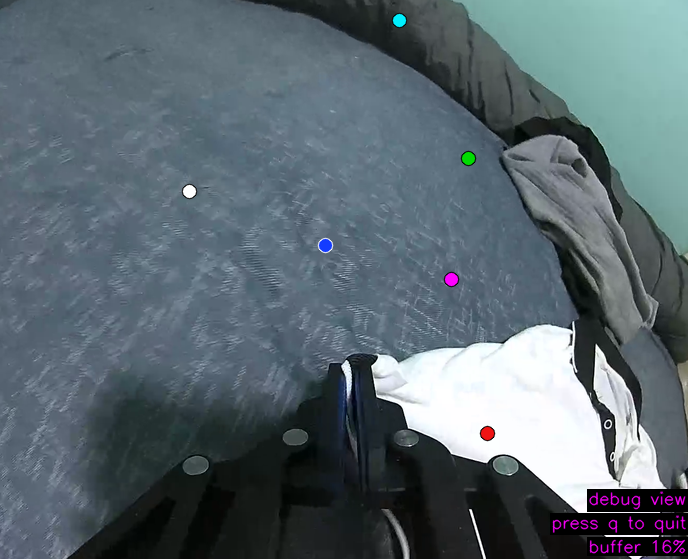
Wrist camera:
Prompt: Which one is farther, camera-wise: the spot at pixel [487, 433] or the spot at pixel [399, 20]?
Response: The spot at pixel [399, 20]

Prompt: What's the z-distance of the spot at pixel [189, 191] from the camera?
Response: Approx. 161 mm

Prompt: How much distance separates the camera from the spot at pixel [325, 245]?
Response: Approx. 190 mm

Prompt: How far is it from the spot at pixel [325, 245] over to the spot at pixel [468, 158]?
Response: Approx. 307 mm

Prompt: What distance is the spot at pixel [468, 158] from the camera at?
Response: Approx. 394 mm

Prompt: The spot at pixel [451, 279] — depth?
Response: Approx. 234 mm

